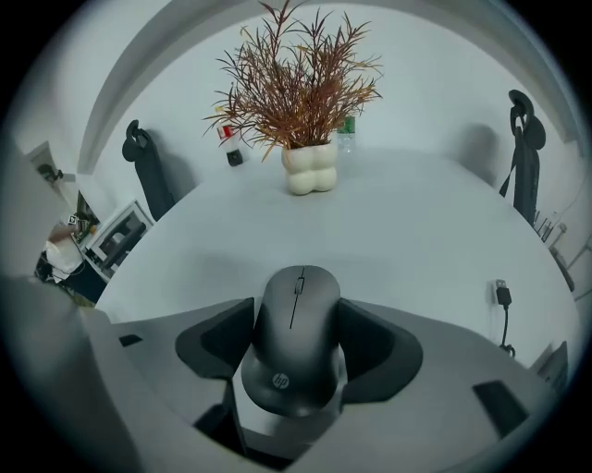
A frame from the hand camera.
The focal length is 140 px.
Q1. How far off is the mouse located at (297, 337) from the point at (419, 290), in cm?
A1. ~11.2cm

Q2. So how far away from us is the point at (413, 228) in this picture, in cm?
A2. ~14.8cm

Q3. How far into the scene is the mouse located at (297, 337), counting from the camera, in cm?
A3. ~7.5cm

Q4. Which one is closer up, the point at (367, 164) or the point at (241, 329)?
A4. The point at (241, 329)

